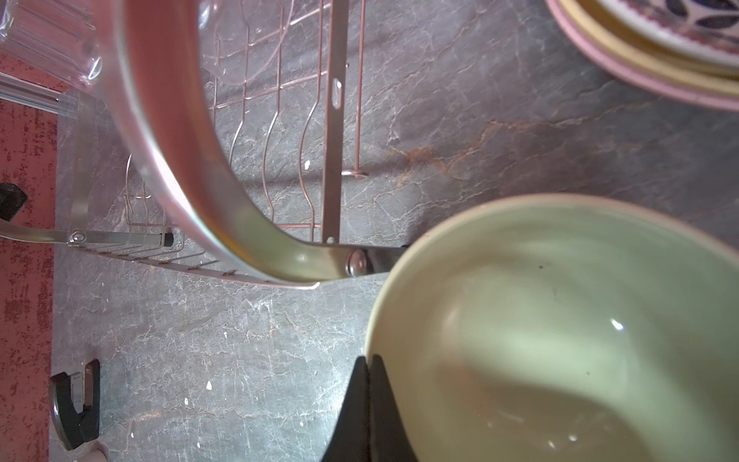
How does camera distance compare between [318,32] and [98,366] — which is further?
[98,366]

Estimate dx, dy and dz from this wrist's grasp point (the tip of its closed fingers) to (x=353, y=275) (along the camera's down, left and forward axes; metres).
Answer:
(-0.033, 0.003, 0.002)

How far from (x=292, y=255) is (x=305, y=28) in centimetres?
23.5

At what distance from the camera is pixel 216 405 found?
267mm

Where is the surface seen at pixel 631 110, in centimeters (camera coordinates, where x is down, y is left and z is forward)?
(-5.3, -13.1, 12.7)

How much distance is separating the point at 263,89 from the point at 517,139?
0.226m

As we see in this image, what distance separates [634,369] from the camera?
9.9 cm

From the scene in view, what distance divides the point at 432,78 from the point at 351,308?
0.535 ft

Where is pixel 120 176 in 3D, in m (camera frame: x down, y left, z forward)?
(-0.068, 0.373, 0.396)

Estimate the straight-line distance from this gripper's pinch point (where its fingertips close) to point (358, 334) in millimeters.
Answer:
102

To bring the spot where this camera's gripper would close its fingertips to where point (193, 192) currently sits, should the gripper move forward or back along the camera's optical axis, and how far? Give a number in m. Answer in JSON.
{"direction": "back", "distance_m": 0.045}

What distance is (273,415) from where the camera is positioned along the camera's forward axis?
0.230 m

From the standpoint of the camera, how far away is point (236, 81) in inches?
10.70

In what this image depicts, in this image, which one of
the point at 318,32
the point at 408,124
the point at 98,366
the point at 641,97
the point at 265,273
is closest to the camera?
the point at 265,273

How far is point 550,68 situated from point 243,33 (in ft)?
0.925

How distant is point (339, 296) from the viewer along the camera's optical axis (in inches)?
7.95

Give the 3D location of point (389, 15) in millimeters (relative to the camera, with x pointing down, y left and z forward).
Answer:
(-144, -18, 191)

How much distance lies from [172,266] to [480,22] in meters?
0.378

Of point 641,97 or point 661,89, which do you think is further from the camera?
point 641,97

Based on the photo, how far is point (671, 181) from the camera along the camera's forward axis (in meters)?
0.120

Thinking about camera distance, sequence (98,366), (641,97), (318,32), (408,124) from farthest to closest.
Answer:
(98,366) > (318,32) > (408,124) > (641,97)

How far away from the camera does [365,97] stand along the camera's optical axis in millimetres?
199

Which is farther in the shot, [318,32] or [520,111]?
[318,32]

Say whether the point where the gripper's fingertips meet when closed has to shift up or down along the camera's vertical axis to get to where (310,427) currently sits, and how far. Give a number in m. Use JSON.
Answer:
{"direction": "down", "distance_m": 0.103}

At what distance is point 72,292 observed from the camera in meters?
0.470

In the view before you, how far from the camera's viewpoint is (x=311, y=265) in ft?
0.255

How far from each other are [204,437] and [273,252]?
1.073ft
